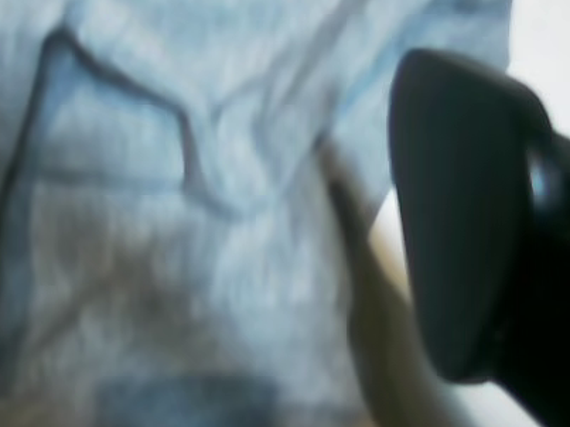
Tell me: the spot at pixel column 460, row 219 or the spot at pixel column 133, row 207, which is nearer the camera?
The spot at pixel column 460, row 219 is closer to the camera.
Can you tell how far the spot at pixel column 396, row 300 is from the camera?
About 18.5 centimetres from the camera.
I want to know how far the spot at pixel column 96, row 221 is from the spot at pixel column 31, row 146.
Straight line: 2.4 centimetres.
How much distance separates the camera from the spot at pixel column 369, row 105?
18.5 centimetres, roughly.
